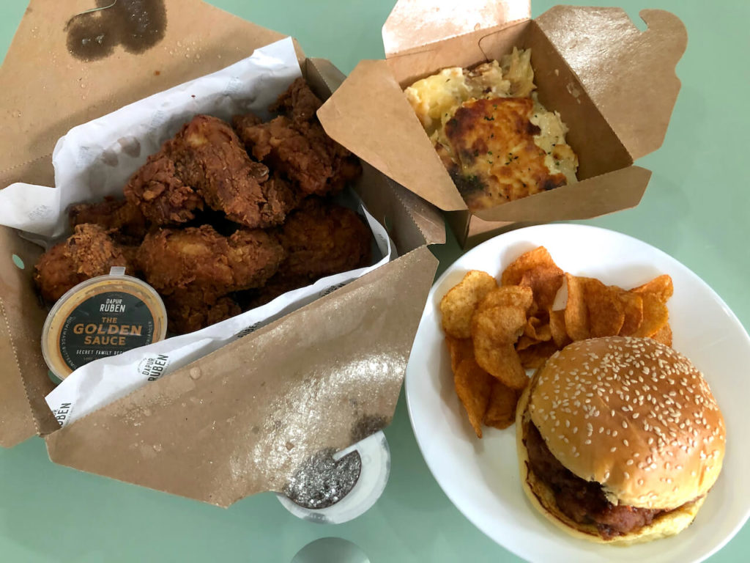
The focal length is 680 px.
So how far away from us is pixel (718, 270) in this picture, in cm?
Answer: 46.2 centimetres.
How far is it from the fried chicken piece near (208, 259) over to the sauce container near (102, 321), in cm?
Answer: 6.6 centimetres.
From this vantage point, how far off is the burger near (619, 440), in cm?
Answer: 34.0 centimetres.
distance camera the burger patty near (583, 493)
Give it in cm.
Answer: 35.6 centimetres.
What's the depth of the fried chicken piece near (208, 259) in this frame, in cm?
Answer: 38.3 centimetres.
